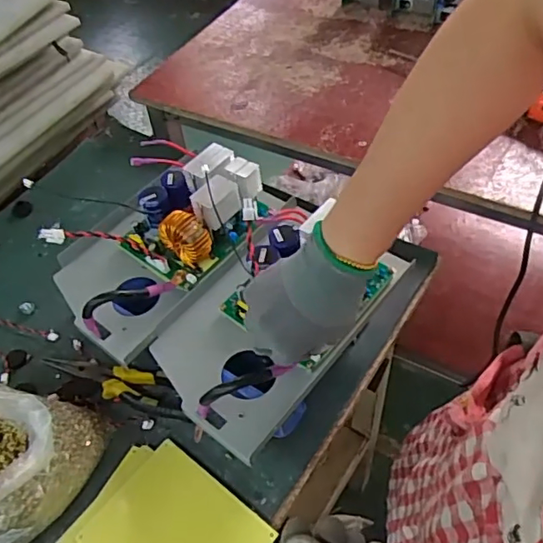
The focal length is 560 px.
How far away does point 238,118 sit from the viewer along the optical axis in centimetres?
83.1

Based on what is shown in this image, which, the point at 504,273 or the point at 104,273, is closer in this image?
the point at 104,273

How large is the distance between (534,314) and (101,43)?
2229 mm

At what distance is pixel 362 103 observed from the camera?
83.0 cm

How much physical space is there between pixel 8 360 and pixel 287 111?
1.688ft

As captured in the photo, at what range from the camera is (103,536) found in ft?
1.755

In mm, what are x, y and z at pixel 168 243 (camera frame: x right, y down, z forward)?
(-114, -31, 617)

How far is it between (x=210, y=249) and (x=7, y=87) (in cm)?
45.3

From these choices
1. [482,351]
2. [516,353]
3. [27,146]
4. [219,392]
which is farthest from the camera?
[482,351]

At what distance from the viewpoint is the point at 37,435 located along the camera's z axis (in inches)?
18.63

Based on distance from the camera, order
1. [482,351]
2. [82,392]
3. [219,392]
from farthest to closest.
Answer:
[482,351]
[82,392]
[219,392]

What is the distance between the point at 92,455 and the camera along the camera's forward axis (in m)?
0.561

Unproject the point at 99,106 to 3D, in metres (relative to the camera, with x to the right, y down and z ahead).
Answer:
(-0.292, -0.281, 0.949)

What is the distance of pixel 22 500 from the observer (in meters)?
0.460

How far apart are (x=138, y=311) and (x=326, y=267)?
0.265 meters

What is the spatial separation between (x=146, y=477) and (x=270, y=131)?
495 mm

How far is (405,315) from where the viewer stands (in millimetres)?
680

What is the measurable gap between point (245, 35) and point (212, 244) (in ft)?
1.754

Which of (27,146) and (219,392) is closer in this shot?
(219,392)

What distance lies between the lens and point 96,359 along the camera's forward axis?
66.9 cm

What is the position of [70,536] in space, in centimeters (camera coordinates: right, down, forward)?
(-19.3, 25.4, 53.6)

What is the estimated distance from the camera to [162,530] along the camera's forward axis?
53.9cm

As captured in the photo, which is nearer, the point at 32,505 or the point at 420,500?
the point at 32,505
